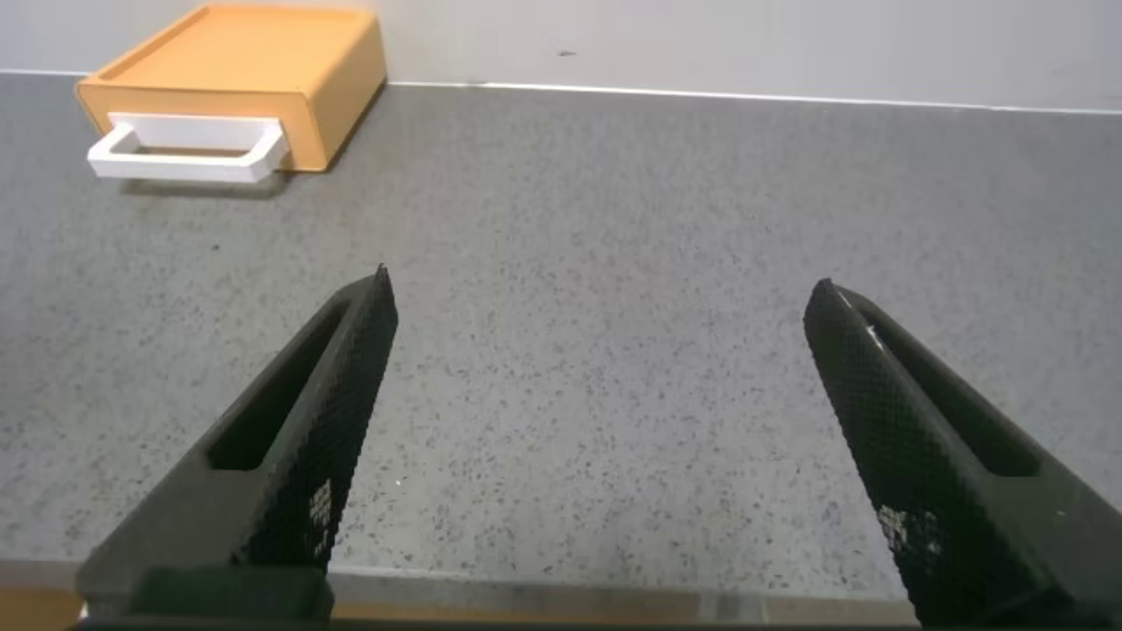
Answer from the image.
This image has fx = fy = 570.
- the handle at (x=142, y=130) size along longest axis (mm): 154
